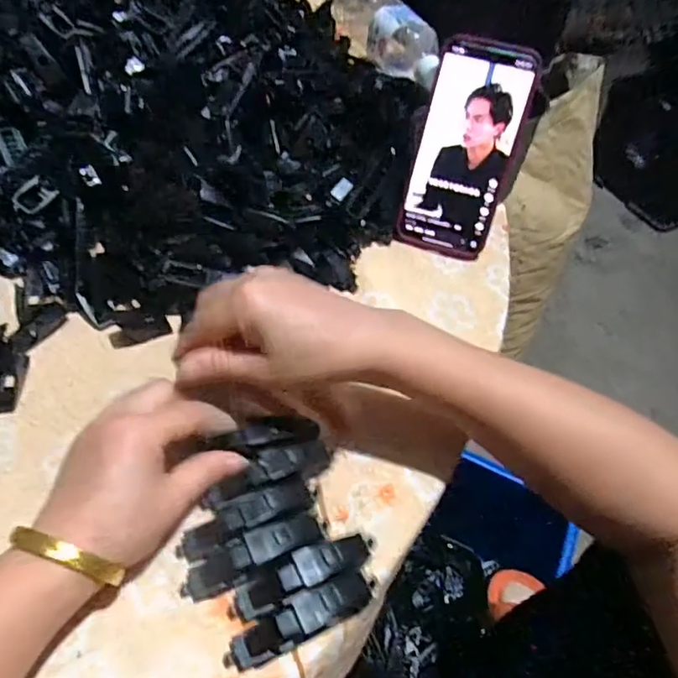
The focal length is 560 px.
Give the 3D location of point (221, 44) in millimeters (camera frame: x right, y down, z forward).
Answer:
(-107, -271, 510)

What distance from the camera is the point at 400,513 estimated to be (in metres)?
0.333

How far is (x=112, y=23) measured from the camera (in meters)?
0.518

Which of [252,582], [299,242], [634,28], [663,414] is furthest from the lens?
[634,28]

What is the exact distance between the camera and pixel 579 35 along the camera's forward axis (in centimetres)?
177.6

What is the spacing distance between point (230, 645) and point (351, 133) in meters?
0.396

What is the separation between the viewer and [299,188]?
44.3 cm

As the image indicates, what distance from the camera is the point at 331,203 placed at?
0.445m

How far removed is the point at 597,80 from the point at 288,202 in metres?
0.669

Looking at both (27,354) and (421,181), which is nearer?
(27,354)

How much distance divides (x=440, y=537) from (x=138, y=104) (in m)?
0.887

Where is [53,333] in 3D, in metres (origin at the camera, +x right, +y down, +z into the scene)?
(-0.198, -0.004, 0.384)

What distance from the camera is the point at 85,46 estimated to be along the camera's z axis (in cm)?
49.9

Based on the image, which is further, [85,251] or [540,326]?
[540,326]

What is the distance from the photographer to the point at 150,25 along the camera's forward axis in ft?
1.735

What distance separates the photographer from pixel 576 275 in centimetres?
138.7

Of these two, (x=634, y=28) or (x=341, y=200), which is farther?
(x=634, y=28)

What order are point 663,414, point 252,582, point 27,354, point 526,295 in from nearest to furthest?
point 252,582, point 27,354, point 526,295, point 663,414

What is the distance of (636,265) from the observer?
4.473 ft

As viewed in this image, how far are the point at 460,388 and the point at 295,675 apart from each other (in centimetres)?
16.9

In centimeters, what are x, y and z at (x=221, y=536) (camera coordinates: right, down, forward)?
(-6.5, 10.9, 30.5)

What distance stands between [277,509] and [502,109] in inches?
13.20

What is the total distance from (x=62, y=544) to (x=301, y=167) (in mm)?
328
